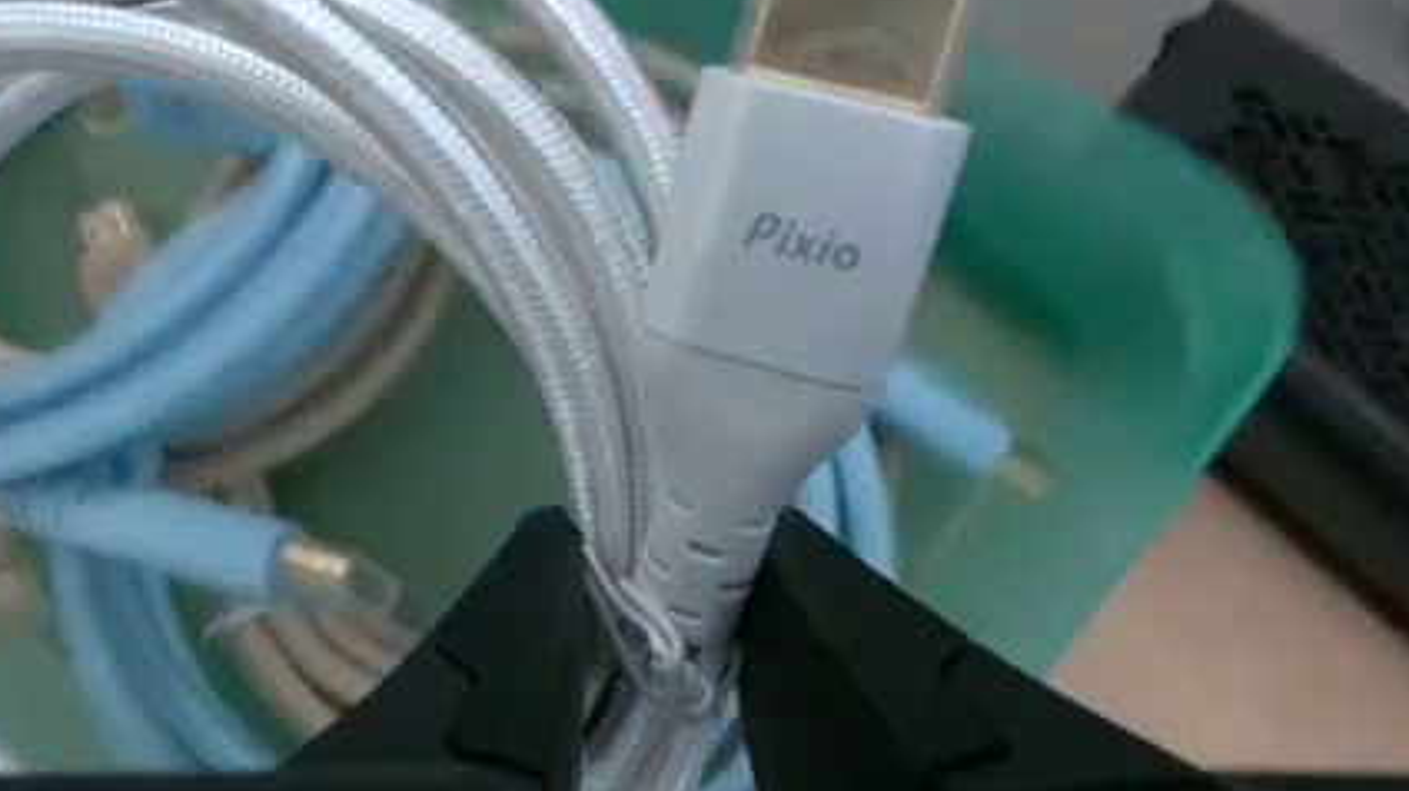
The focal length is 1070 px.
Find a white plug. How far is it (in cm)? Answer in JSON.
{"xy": [825, 147], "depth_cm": 8.1}
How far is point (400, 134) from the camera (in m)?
0.094
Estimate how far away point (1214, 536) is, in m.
0.195
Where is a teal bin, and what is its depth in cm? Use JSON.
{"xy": [1108, 310], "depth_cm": 19.5}
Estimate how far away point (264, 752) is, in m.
0.179
